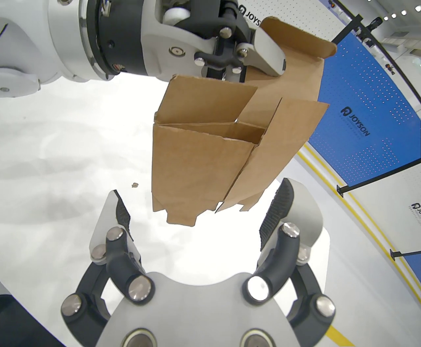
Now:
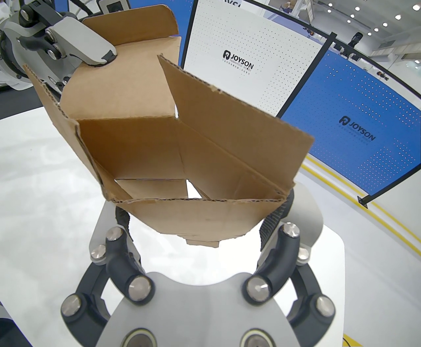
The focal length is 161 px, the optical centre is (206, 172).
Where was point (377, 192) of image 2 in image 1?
[356, 184]
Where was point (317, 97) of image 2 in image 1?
[326, 83]
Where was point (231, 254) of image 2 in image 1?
[241, 246]
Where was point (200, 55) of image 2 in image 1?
hidden
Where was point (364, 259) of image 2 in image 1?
[331, 239]
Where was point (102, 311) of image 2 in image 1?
on the gripper
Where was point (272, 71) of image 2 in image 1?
hidden
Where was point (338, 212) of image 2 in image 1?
[318, 196]
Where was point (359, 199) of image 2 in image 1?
[338, 188]
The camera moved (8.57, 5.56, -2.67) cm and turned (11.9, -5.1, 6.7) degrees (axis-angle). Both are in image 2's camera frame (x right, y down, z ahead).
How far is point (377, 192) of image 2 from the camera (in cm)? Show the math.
Same point in image 1: (356, 184)
Lens distortion: too large to triangulate
Depth by eye ≈ 172.5 cm
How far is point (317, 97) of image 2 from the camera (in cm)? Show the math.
Same point in image 1: (326, 83)
Lens distortion: too large to triangulate
Depth by eye ≈ 148.3 cm
